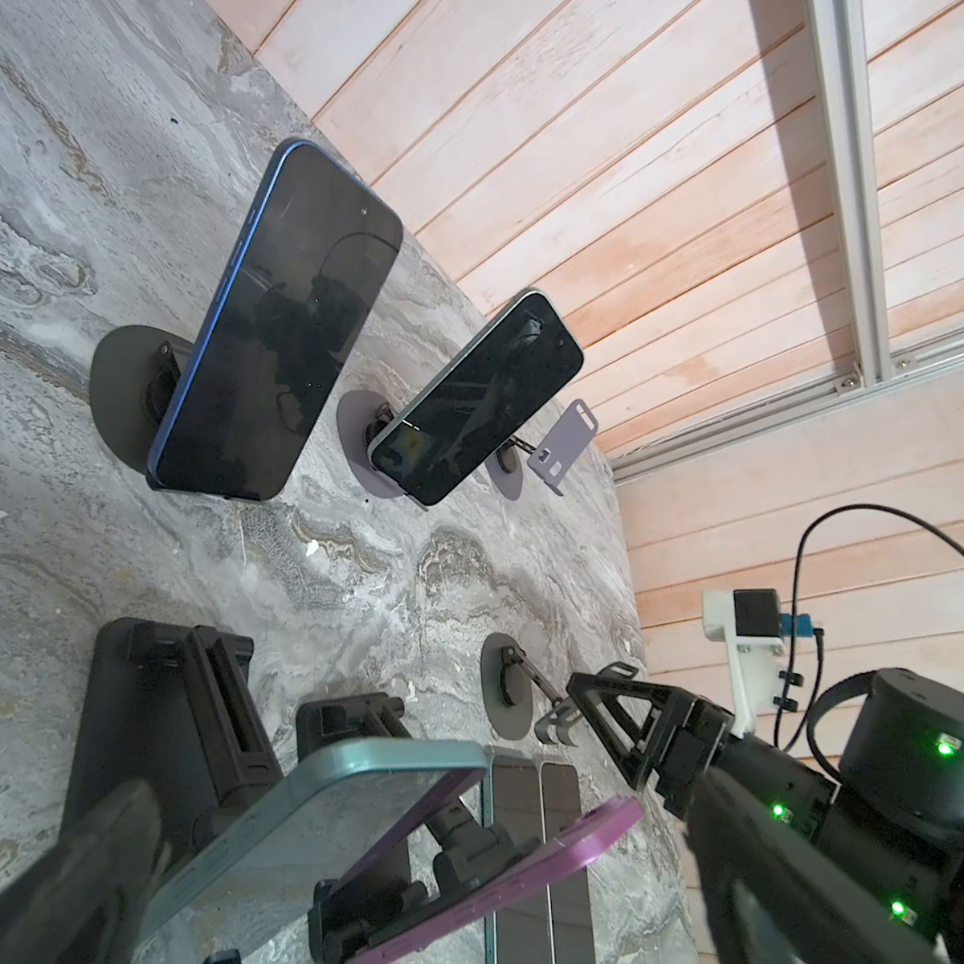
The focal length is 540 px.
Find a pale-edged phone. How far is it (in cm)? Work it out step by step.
Pixel: (479, 395)
Endpoints: (395, 482), (563, 320)
Size in the image = sqrt((563 - 395)**2 + (482 - 320)**2) = 233 px
True size ~ 14.0 cm
Depth = focal length * true size / size in the image = 540 * 14.0 / 233 = 32.4 cm
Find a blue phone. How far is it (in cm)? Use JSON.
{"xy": [275, 325], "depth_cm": 22.7}
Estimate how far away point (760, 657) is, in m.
0.355
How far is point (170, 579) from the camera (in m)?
0.255
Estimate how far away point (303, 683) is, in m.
0.296
